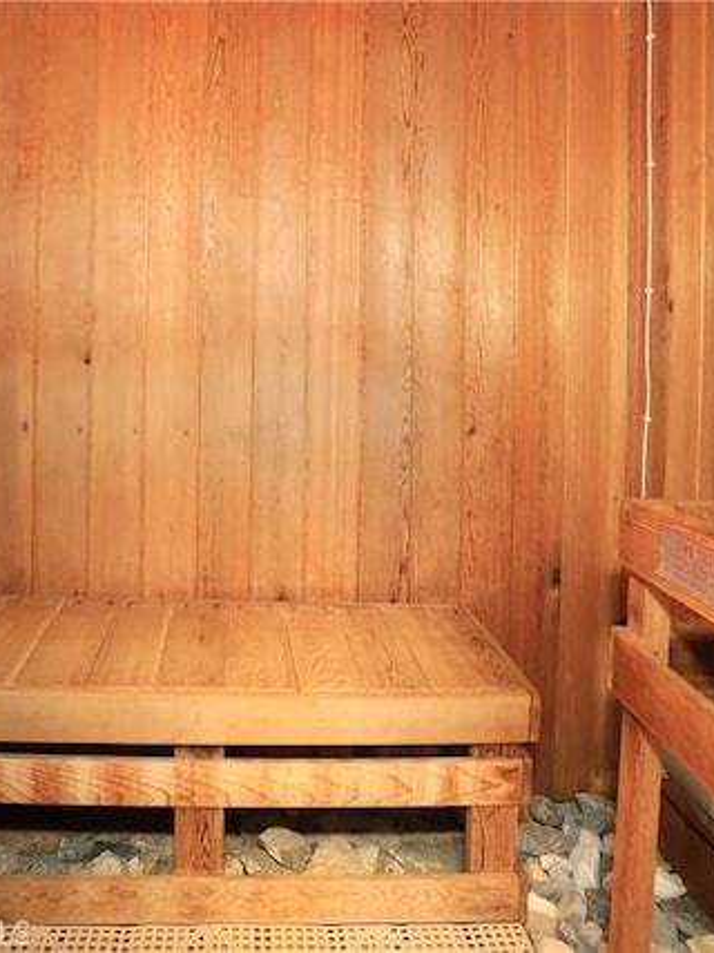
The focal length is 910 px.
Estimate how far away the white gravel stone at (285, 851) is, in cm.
195.5
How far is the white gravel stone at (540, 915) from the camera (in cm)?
179.1
